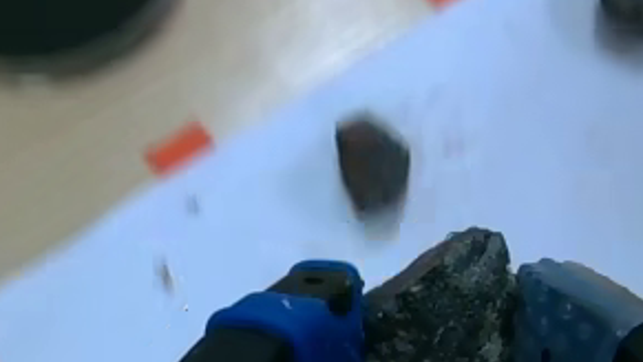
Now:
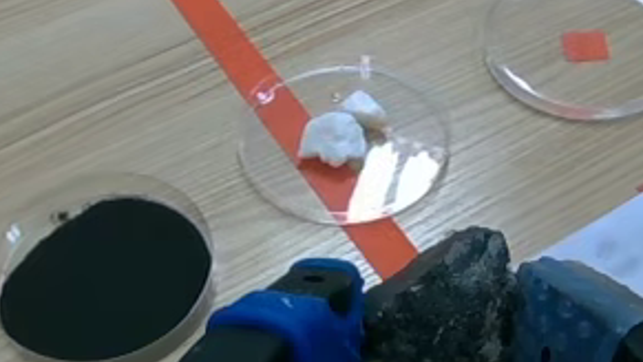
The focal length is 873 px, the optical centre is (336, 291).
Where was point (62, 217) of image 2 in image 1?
out of view
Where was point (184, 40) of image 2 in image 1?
out of view
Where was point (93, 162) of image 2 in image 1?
out of view
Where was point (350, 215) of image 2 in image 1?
out of view
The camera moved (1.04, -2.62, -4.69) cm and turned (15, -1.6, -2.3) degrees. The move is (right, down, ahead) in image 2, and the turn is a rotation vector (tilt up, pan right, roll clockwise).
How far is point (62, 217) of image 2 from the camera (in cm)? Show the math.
Same point in image 1: out of view, so can't triangulate
Estimated depth ≈ 34.9 cm
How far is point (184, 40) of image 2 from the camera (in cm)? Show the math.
Same point in image 1: out of view, so can't triangulate
Estimated depth ≈ 40.5 cm
